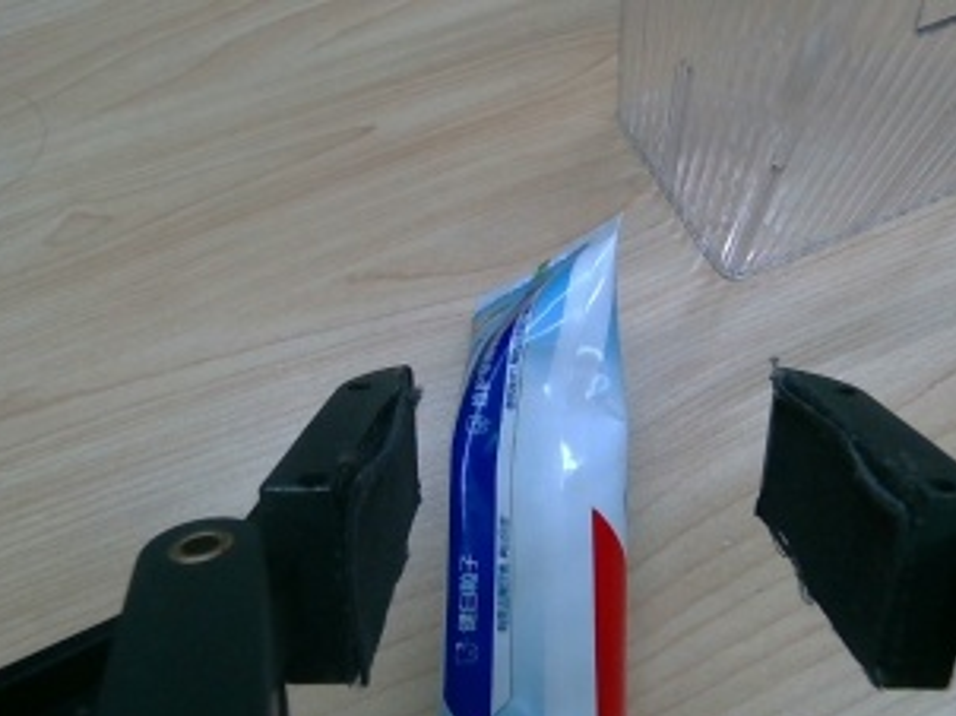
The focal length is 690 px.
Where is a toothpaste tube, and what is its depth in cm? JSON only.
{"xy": [536, 578], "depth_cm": 14.2}
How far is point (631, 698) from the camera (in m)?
0.164
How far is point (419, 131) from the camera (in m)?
0.238
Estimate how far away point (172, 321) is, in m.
0.210
